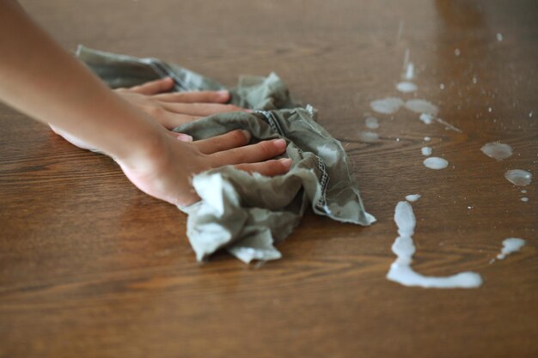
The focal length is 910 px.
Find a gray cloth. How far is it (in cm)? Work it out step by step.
Location: (244, 193)
Edge pixels: (79, 46), (368, 224)
Size in the image = √((368 - 79)² + (224 - 46)²) = 339 px
Real size ≈ 34.0 cm
Depth = focal length · real size / size in the image = 910 · 34.0 / 339 = 91.3 cm
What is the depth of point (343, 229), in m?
0.897
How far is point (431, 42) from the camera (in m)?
1.229
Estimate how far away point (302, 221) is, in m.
0.907
